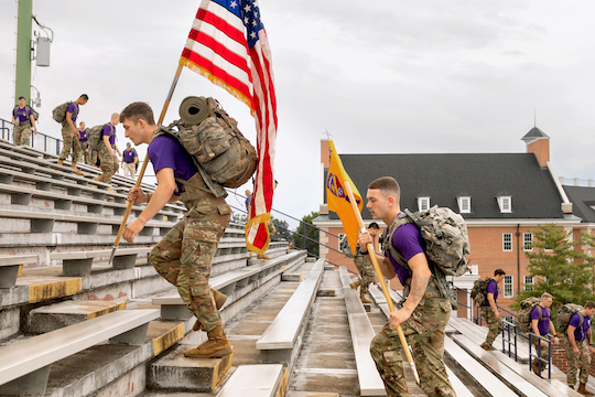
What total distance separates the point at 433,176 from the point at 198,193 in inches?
2179

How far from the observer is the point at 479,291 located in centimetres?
1266

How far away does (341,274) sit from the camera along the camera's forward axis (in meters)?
24.6

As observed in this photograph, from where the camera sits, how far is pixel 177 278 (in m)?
4.84

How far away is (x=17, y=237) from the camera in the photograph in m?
6.63

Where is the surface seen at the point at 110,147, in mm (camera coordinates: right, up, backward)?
(-4437, 1229, -15041)

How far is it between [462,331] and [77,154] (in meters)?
10.7

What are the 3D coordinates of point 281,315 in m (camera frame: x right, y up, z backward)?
(-0.17, -1.27, -6.99)

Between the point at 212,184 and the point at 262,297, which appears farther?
the point at 262,297

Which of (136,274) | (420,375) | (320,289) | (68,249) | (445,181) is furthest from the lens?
(445,181)

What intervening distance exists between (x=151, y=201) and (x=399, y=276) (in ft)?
6.67

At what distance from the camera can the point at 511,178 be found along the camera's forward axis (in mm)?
57998

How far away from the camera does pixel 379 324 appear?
35.3 feet

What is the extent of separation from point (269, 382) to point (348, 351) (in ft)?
10.9

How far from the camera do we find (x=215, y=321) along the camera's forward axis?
190 inches

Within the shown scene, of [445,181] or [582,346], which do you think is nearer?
[582,346]

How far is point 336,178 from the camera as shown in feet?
20.6

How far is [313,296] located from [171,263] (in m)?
7.08

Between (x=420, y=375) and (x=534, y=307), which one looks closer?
(x=420, y=375)

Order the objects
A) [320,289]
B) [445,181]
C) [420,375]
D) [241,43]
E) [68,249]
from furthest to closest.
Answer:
[445,181] → [320,289] → [68,249] → [241,43] → [420,375]

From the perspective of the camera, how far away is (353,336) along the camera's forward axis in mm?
7899

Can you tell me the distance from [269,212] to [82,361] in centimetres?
240

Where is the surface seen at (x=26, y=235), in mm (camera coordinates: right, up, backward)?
(-2909, -390, -6886)
